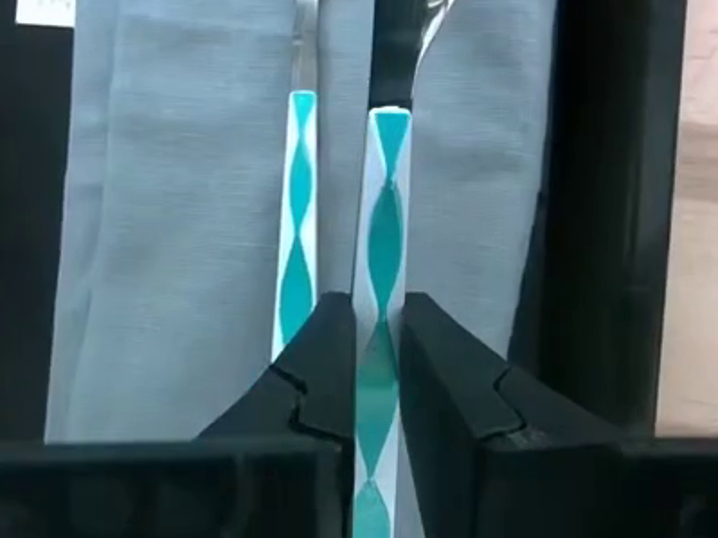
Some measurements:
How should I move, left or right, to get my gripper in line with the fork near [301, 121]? left
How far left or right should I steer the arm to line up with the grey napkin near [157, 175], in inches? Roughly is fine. left: 2
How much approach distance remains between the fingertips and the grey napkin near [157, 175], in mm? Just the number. 59
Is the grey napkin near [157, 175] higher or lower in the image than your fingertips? higher
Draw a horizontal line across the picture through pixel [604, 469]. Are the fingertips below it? no
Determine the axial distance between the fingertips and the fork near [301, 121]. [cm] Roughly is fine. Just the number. 5
